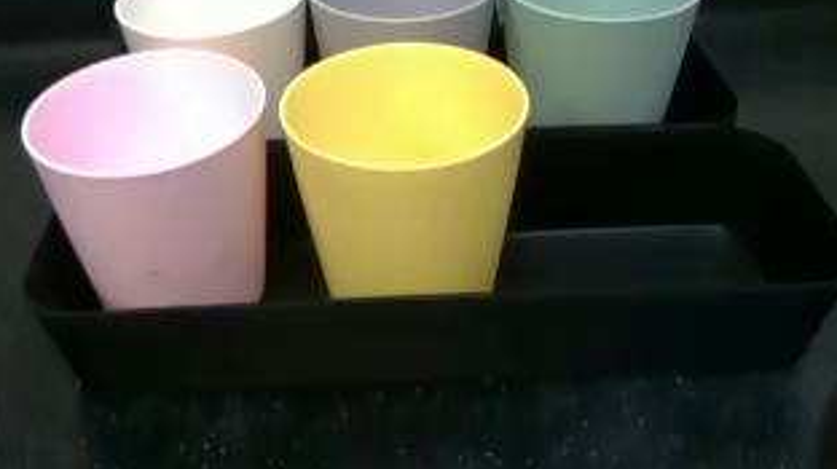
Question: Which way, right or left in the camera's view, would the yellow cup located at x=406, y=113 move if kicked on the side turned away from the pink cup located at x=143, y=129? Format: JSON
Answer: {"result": "left"}

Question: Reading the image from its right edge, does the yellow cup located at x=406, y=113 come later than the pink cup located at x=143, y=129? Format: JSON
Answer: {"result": "no"}

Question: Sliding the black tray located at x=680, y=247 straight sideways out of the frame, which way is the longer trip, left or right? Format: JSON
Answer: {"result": "left"}

